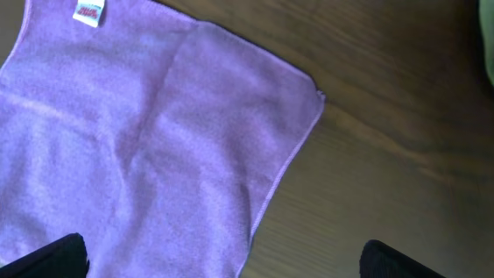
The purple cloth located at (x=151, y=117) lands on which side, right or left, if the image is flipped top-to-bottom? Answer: Left
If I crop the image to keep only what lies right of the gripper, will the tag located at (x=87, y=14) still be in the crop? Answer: No
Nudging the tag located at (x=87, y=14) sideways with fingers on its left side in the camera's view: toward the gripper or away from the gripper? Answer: Toward the gripper
